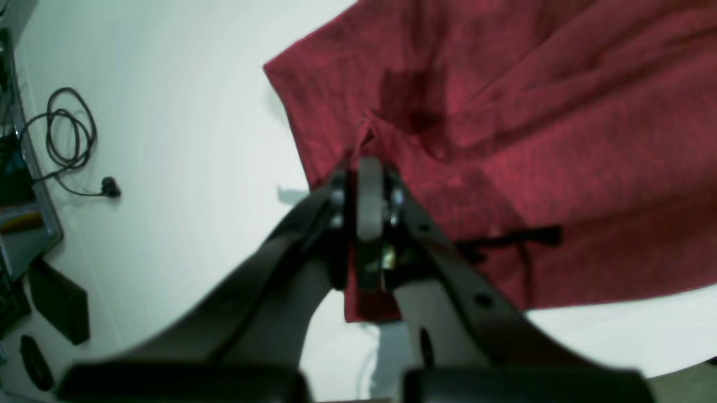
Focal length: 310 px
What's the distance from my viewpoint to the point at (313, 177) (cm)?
The estimated depth of the point at (313, 177) from the camera is 22 cm.

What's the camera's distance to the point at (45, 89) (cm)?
Measured from the camera, the point at (45, 89) is 36 cm away.

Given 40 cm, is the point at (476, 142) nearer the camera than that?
yep

